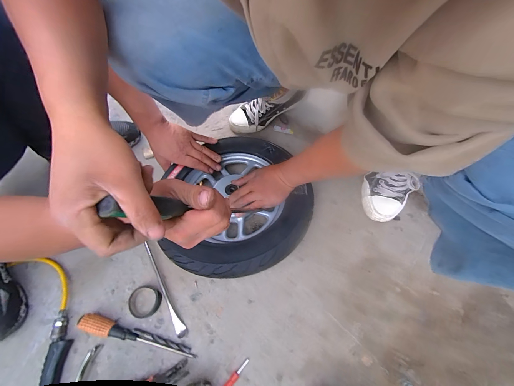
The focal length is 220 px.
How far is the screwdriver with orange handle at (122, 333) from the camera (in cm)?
42.8
